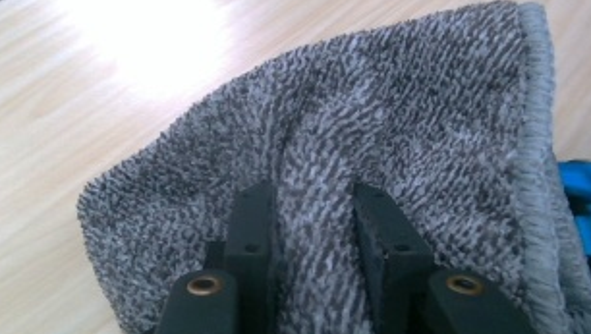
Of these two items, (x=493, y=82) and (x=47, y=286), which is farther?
(x=47, y=286)

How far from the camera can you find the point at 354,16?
22.8cm

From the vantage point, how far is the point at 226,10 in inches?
9.36

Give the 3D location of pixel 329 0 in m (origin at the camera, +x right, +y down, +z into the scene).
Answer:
(0.018, -0.091, 0.236)

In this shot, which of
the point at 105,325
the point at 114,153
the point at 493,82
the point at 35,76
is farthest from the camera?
the point at 35,76

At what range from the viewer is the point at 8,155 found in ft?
0.624

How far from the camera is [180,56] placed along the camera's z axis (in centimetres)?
22.0

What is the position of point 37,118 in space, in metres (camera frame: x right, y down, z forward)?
(-0.128, -0.024, 0.202)

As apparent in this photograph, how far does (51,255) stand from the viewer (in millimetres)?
161

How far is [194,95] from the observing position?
20.4 cm

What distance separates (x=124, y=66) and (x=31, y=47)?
63mm

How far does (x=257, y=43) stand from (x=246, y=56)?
1.1cm

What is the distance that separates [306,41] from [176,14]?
0.079m

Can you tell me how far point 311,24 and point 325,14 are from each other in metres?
0.010

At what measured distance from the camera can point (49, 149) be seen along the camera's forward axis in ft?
0.626

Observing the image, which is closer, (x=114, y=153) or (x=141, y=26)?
(x=114, y=153)

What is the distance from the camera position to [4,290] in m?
0.154

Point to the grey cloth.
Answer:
(398, 126)
